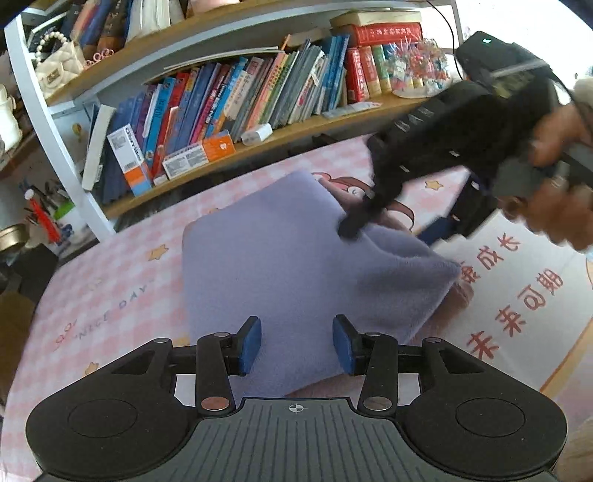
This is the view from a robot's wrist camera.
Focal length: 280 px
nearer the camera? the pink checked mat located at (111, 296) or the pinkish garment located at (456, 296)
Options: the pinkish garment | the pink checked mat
the pinkish garment
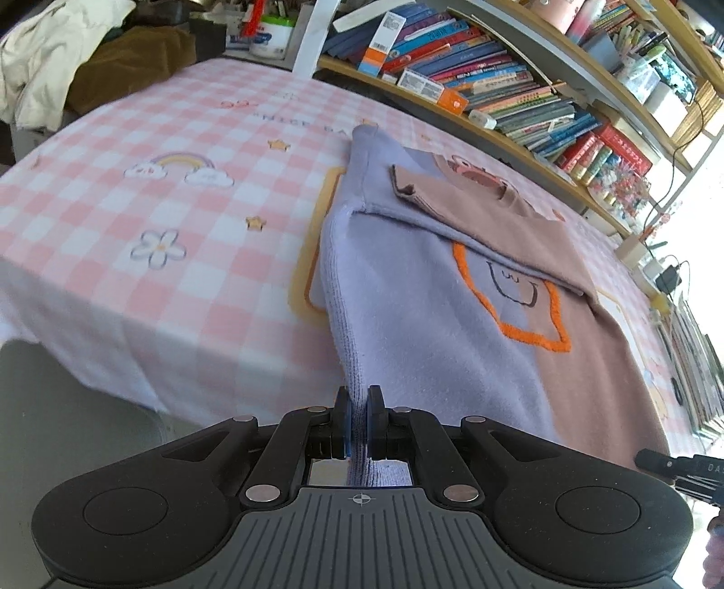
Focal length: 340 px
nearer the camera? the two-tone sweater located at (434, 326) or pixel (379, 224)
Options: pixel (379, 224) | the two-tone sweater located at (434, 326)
the two-tone sweater located at (434, 326)
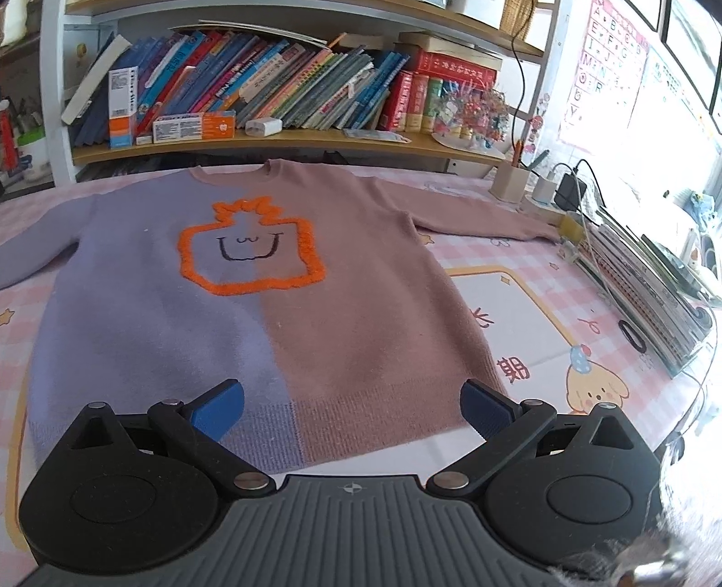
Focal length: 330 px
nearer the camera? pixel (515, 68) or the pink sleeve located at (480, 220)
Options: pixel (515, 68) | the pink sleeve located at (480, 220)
the pink sleeve located at (480, 220)
